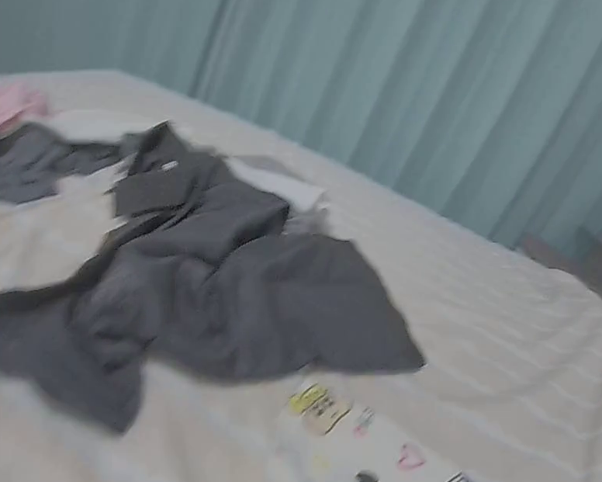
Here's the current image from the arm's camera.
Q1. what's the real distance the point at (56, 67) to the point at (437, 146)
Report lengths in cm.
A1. around 160.0 cm

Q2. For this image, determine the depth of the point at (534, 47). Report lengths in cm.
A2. around 123.5 cm

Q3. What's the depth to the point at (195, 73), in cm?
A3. around 149.1 cm

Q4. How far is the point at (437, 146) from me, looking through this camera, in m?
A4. around 1.423 m

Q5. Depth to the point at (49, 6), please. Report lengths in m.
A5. around 1.476 m

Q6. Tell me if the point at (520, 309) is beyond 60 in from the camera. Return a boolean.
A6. false

